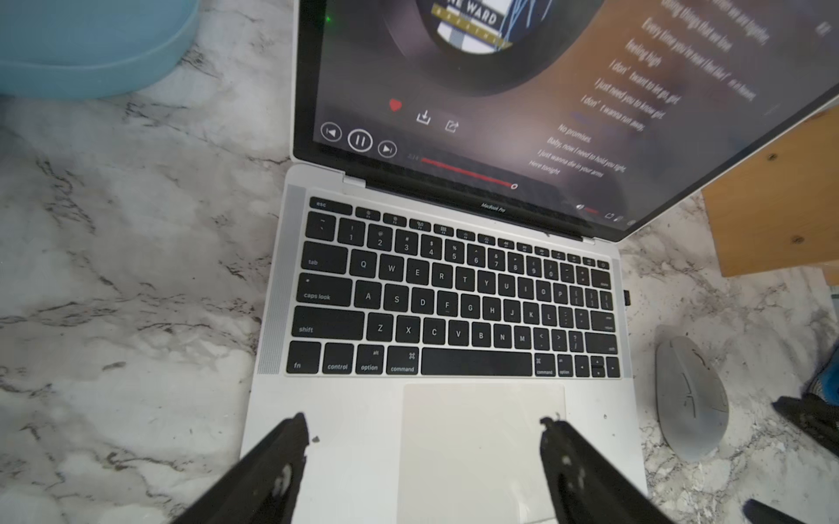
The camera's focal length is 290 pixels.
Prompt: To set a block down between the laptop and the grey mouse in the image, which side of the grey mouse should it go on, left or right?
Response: left

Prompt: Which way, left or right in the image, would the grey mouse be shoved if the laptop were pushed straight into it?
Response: right

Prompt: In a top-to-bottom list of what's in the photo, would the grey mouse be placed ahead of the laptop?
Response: no

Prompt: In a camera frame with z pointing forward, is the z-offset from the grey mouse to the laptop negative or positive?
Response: negative

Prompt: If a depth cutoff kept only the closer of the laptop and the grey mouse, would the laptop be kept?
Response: yes

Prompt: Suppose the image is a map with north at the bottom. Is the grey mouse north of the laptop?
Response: yes

